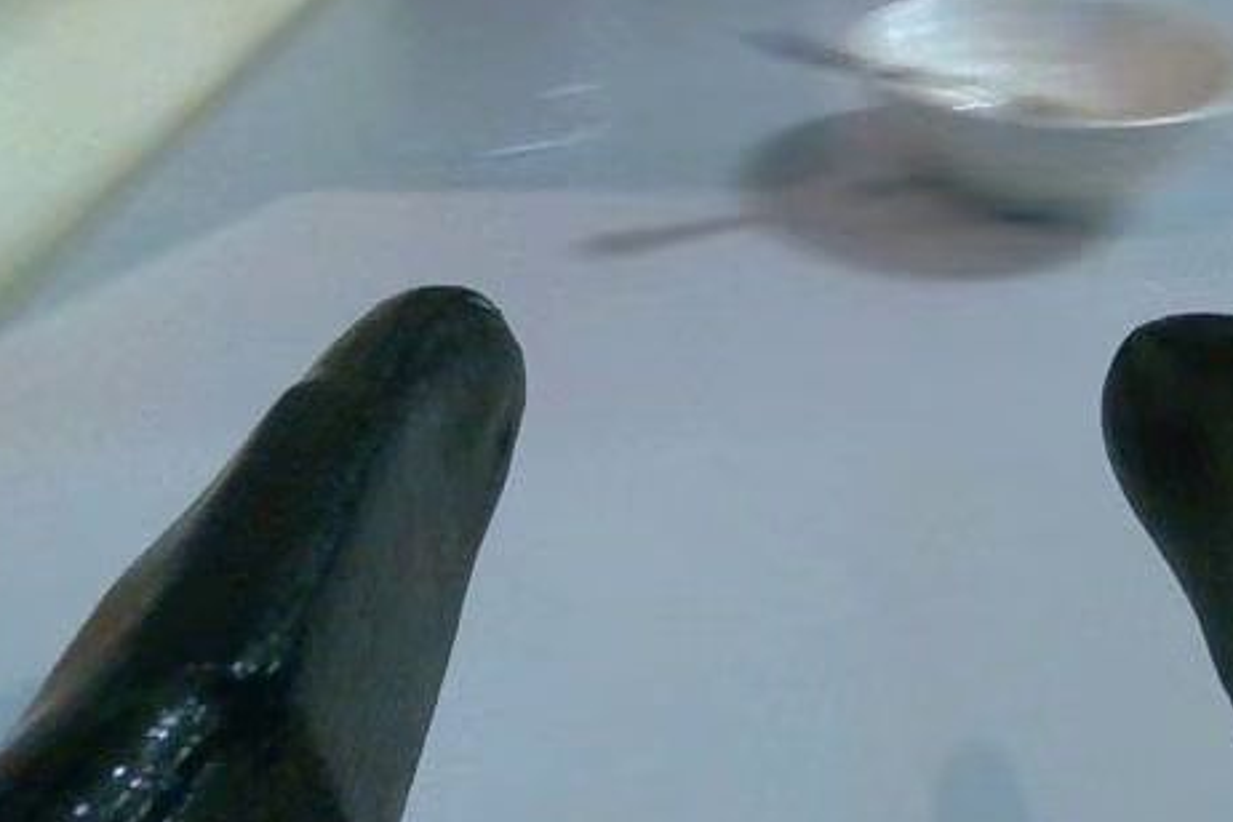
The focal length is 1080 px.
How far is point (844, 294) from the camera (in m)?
0.392
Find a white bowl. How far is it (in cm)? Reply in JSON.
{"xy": [996, 116], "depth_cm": 37.9}
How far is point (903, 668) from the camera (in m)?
0.252
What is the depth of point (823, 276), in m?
0.402
